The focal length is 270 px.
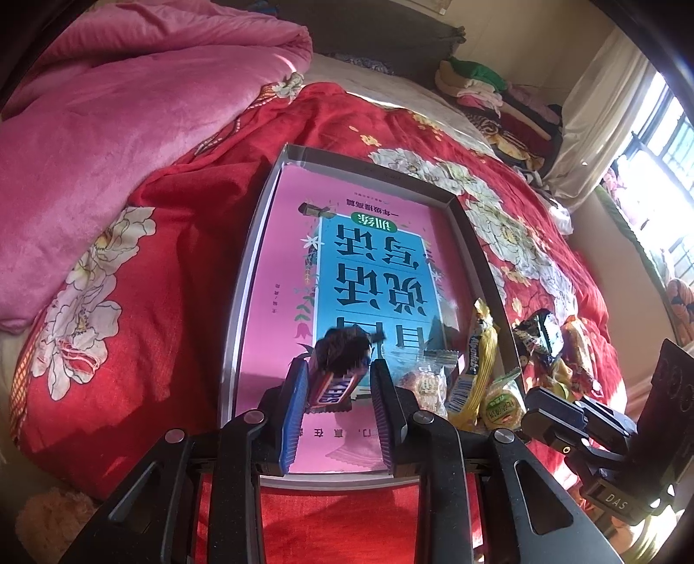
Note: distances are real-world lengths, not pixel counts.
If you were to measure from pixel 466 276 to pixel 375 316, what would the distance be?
0.435 ft

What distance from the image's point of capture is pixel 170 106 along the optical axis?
0.19m

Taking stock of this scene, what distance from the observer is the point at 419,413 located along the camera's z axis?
79 millimetres

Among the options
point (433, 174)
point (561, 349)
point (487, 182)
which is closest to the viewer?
point (561, 349)

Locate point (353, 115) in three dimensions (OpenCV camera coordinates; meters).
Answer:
(0.022, -0.346, 0.424)

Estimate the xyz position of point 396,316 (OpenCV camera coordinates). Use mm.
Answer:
(44, 15, 214)

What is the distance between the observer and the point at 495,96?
112.0 cm

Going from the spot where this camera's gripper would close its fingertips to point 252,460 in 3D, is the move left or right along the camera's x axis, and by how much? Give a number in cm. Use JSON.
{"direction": "left", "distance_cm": 2.5}

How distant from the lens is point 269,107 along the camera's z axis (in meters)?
0.34

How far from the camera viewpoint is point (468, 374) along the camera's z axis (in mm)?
176

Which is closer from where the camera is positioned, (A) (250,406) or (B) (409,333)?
(A) (250,406)

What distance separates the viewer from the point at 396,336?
0.20 meters

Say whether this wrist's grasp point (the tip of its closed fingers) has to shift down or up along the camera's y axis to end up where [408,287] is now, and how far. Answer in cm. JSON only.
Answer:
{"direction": "up", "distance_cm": 4.3}

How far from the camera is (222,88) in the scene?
27.2 cm

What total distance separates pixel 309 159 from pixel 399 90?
39.72 inches

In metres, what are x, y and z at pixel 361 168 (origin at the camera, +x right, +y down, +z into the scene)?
(0.024, -0.149, 0.285)

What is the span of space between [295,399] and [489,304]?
0.734 ft

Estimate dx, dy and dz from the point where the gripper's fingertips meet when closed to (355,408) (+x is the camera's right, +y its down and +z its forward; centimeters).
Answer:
(0.9, 3.8, 3.4)

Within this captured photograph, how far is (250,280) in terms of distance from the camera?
0.629ft

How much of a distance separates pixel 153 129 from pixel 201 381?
24.3 cm

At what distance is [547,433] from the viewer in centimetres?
11.5

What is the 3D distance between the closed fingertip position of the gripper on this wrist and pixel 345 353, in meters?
0.02

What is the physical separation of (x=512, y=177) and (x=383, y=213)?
22.17 inches

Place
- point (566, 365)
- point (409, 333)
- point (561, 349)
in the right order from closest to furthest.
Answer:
point (409, 333) < point (566, 365) < point (561, 349)

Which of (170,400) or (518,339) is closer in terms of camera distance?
(170,400)

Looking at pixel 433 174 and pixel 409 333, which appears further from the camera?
pixel 433 174

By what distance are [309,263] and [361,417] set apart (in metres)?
0.12
